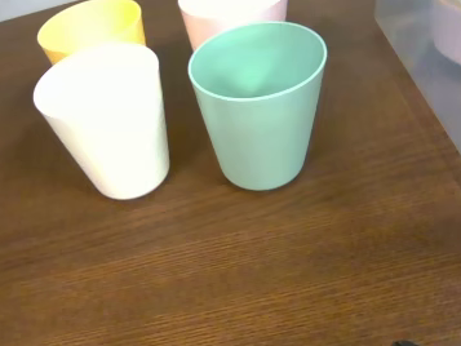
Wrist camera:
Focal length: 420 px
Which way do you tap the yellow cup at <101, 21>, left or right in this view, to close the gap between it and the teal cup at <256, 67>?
right

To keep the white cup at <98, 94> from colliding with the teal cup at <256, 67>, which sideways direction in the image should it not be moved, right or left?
right

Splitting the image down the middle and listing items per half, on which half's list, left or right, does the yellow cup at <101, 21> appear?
left

